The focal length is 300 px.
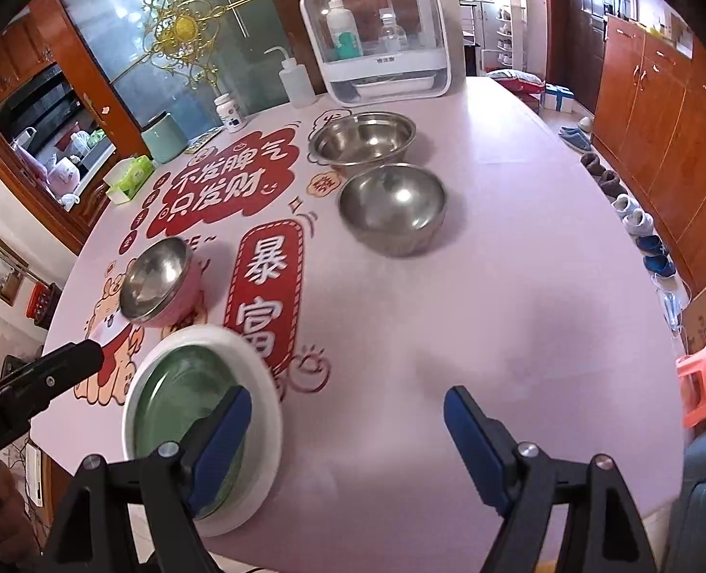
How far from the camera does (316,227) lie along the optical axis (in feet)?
1.189

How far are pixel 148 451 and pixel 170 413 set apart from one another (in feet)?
0.183

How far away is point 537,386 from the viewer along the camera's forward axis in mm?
210

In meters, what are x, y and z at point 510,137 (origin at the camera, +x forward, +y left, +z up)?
(0.396, -0.261, 0.252)

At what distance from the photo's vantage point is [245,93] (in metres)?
0.651

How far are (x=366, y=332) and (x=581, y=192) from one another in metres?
0.361

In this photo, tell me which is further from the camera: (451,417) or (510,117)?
(510,117)

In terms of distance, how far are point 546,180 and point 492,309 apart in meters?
0.235

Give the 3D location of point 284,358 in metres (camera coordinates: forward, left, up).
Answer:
(0.277, 0.067, -0.070)

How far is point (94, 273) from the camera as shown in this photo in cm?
47.8

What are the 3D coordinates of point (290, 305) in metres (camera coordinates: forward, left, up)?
(0.309, 0.066, -0.019)

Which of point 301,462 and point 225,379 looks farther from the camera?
point 225,379

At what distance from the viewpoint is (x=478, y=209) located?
1.068 ft

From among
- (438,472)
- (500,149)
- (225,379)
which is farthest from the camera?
(500,149)

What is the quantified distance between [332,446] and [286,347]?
0.108 meters

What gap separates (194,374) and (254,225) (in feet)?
0.728

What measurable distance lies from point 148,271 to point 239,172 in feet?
0.864

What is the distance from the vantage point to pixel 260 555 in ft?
0.569

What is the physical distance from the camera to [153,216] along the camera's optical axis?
1.667 feet

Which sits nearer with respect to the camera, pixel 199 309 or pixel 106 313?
pixel 199 309

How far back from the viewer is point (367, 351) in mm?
264

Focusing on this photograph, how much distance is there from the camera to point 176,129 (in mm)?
625

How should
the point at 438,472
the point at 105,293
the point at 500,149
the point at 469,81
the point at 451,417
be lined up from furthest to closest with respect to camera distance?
the point at 469,81
the point at 105,293
the point at 500,149
the point at 438,472
the point at 451,417
